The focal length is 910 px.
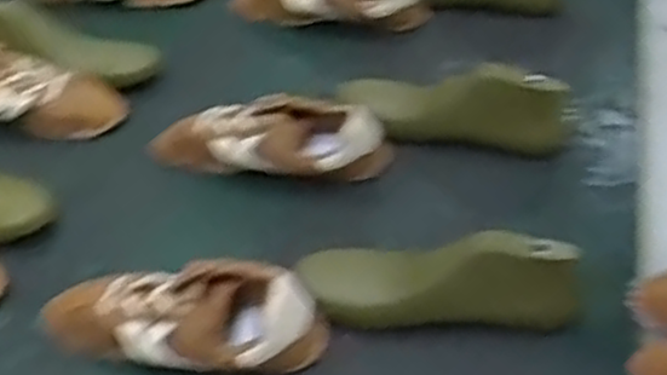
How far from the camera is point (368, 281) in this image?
2.485ft

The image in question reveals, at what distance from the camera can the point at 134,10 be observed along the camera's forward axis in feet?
3.871

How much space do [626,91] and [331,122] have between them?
367 millimetres

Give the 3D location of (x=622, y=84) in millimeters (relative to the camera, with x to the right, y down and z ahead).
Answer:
(335, -120, 1047)

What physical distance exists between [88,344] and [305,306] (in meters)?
0.189

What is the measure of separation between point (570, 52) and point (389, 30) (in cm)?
21.7

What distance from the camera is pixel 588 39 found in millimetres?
1069

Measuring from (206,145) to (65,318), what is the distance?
0.225 m

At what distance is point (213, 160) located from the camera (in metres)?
0.911

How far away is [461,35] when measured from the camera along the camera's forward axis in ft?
3.582

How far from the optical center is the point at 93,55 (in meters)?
1.070

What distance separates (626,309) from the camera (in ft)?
2.437

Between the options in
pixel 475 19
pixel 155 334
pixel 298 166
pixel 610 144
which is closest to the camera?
pixel 155 334

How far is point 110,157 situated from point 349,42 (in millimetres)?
324

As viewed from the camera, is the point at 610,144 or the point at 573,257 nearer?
the point at 573,257

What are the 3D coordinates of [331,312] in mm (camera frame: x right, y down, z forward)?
(-2, 105, 763)

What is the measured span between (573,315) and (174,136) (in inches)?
17.00

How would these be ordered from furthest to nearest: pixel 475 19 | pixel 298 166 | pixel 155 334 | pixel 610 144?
pixel 475 19
pixel 610 144
pixel 298 166
pixel 155 334

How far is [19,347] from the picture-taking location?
778mm

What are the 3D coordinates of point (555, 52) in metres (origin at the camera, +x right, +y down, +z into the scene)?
(0.265, -0.161, 1.078)

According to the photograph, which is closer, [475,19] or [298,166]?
[298,166]

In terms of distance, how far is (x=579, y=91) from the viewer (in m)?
1.055

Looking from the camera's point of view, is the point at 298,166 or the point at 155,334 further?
the point at 298,166
